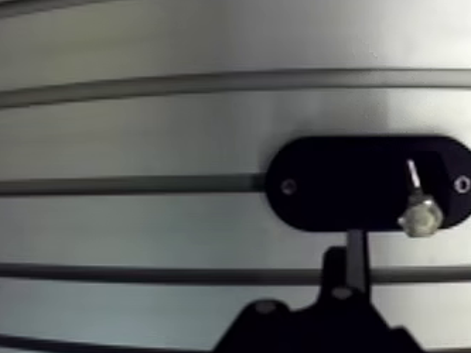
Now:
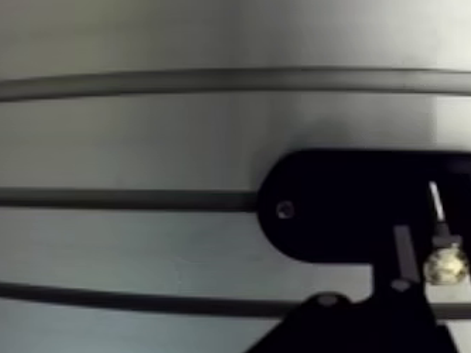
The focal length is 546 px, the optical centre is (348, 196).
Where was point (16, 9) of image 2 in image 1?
[53, 24]
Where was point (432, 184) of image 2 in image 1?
[409, 161]
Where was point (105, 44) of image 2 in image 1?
[133, 53]
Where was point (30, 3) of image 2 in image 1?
[66, 19]
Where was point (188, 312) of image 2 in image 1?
[204, 284]
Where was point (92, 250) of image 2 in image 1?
[120, 231]
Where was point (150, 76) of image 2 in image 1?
[171, 80]
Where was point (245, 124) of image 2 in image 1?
[252, 118]
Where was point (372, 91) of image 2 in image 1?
[357, 87]
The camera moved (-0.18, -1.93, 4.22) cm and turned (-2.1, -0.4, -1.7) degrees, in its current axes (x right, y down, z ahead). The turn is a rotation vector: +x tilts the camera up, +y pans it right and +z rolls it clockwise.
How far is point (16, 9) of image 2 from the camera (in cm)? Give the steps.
Same point in image 1: (53, 24)
Lens distortion: too large to triangulate
Depth ~ 19.4 cm
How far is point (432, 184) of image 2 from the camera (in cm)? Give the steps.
Same point in image 1: (409, 161)
Lens distortion: small
Corrected for the turn = (409, 161) rotated by (2.1, 0.4, 1.7) degrees = (414, 143)
Disparity in y = 143 - 184 = -41 px
Pixels from centre = 143 - 196 = -53 px
Depth = (focal length * move down - pixels from centre * move ahead) / disparity = (546 * (-1.93) - (-53) * 4.22) / (-41) = (-1053.78 - (-223.66)) / (-41) = -830.12 / (-41) = 20.2 cm
